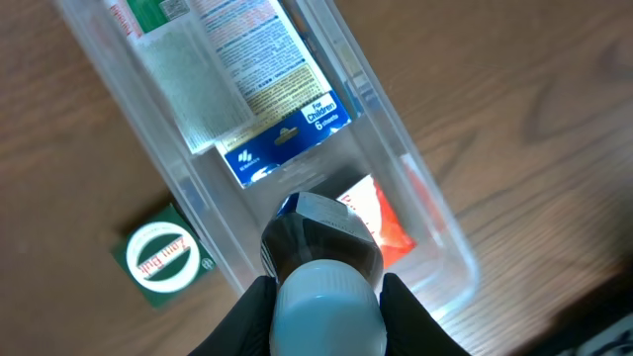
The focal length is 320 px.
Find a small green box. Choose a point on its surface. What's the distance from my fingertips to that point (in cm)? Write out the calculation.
Where the fingertips would meet: pixel (314, 292), depth ≈ 9.5 cm
Small green box: pixel (163, 258), depth ≈ 25.5 cm
Forward = object depth - fingertip depth = 25.5 - 9.5 = 16.0 cm
Right of the fingertips ≈ -12.2 cm
Down from the fingertips ≈ 3.0 cm
Straight-line distance = √(forward² + right² + down²) = √(16.0² + (-12.2)² + 3.0²) = 20.3 cm
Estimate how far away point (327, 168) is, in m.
0.29
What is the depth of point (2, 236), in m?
0.27
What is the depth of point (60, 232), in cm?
27.4
